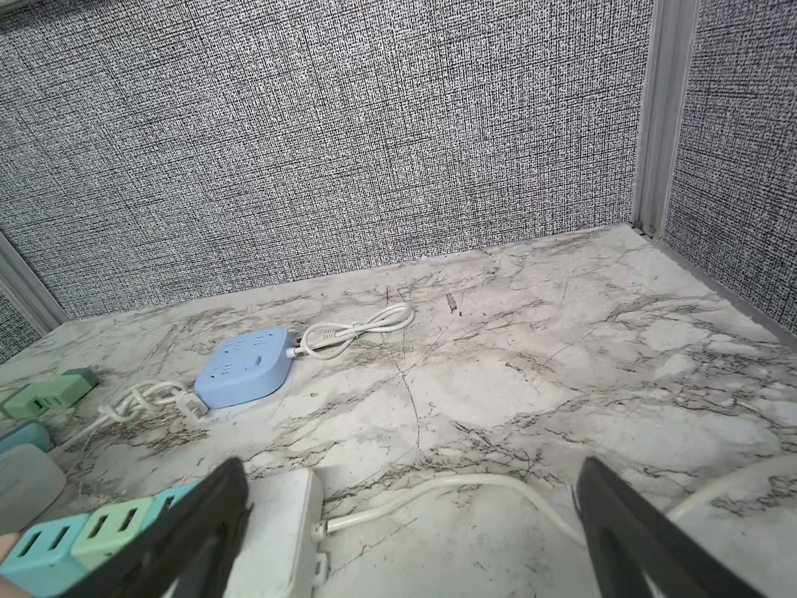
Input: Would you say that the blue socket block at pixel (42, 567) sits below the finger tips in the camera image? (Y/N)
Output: Y
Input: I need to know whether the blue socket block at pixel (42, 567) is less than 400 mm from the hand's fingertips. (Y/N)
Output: Y
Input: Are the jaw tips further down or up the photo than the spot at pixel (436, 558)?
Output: up
